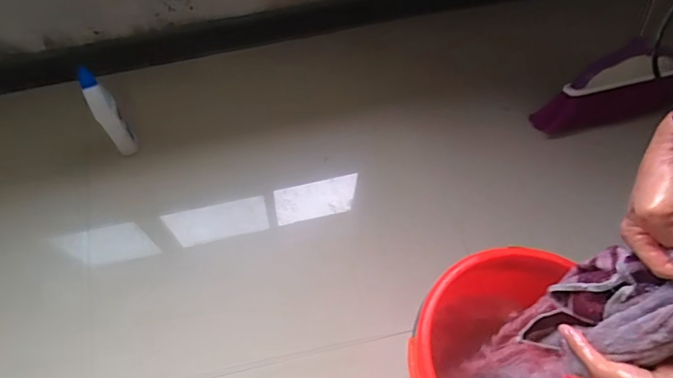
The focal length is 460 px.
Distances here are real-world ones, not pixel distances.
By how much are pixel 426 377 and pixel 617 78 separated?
31.50 inches

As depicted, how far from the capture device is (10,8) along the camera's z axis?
90.7 centimetres

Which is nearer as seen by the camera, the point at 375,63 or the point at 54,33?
the point at 54,33

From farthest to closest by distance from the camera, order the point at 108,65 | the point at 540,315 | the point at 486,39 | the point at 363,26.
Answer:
the point at 486,39 > the point at 363,26 > the point at 108,65 > the point at 540,315

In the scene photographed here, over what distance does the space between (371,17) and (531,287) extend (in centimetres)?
77.1

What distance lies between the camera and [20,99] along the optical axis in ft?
3.433

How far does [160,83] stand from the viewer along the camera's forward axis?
113.3 cm

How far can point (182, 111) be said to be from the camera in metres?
1.184

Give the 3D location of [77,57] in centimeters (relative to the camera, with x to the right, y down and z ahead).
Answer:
(-61.9, -31.2, 104.3)

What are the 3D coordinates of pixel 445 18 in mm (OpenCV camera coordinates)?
(287, -459, 1275)

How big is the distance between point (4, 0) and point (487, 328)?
1140mm

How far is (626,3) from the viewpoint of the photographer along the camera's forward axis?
135.5 centimetres

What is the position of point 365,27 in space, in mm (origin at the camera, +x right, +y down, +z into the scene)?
(71, -423, 1221)

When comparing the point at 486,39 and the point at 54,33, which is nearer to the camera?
the point at 54,33

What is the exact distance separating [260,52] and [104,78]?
389 millimetres

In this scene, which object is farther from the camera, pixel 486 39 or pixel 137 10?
pixel 486 39

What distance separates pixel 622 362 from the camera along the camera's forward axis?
485 millimetres

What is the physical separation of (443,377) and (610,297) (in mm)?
389

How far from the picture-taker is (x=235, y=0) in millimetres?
1061

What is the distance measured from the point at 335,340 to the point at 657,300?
561mm

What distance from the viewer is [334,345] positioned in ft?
2.875

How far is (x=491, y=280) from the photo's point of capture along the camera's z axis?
79.4 cm

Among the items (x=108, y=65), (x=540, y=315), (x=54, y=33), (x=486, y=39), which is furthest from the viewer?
(x=486, y=39)
